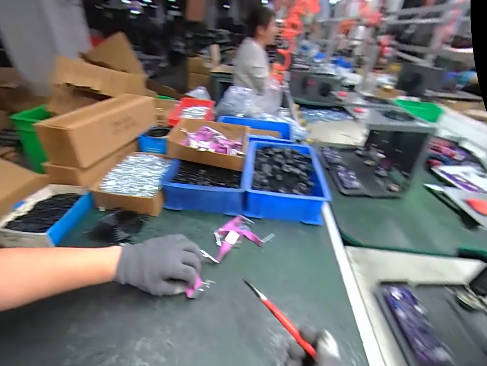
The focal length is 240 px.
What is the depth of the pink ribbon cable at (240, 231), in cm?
52.8
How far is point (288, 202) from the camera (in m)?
0.655
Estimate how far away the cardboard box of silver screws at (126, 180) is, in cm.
64.3
